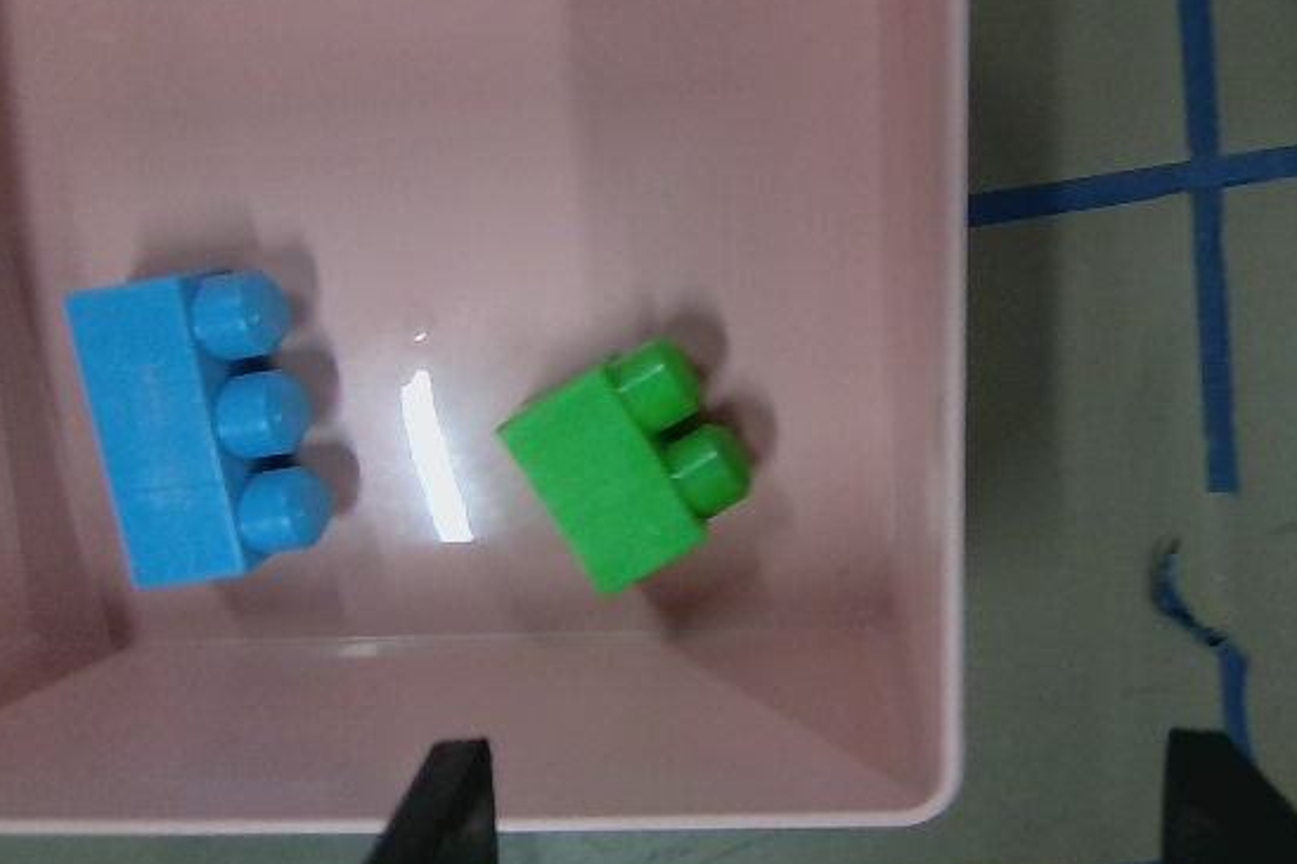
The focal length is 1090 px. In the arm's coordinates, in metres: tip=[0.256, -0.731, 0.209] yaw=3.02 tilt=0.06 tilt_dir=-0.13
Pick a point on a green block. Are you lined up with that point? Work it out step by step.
Green block: pixel (628, 495)
Going straight down, the gripper lands at: (814, 485)
Gap right in the image: about -0.057 m
Gap up in the image: about 0.004 m
Image right, in the arm's axes = (cos(yaw), sin(yaw)) = (cos(3.02), sin(3.02)) = (-0.993, 0.121)
Image up, in the arm's axes = (-sin(yaw), cos(yaw)) = (-0.121, -0.993)
Move = gap right * image right + gap up * image up = -0.057 * (-0.993, 0.121) + 0.004 * (-0.121, -0.993) = (0.056, -0.011) m
Goal = tip + move = (0.256, -0.731) + (0.056, -0.011) = (0.312, -0.742) m
Length of the move = sqrt(0.056^2 + (-0.011)^2) = 0.057 m
Lined up (within 0.02 m)? 0.057 >= 0.02, so no
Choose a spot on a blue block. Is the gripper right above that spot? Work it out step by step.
Blue block: pixel (202, 424)
Going straight down, the gripper lands at: (814, 485)
Gap right in the image: about -0.184 m
Gap up in the image: about 0.028 m
Image right, in the arm's axes = (cos(yaw), sin(yaw)) = (cos(3.02), sin(3.02)) = (-0.993, 0.121)
Image up, in the arm's axes = (-sin(yaw), cos(yaw)) = (-0.121, -0.993)
Move = gap right * image right + gap up * image up = -0.184 * (-0.993, 0.121) + 0.028 * (-0.121, -0.993) = (0.179, -0.050) m
Goal = tip + move = (0.256, -0.731) + (0.179, -0.050) = (0.435, -0.781) m
Length of the move = sqrt(0.179^2 + (-0.050)^2) = 0.186 m
Lined up (within 0.02 m)? 0.186 >= 0.02, so no
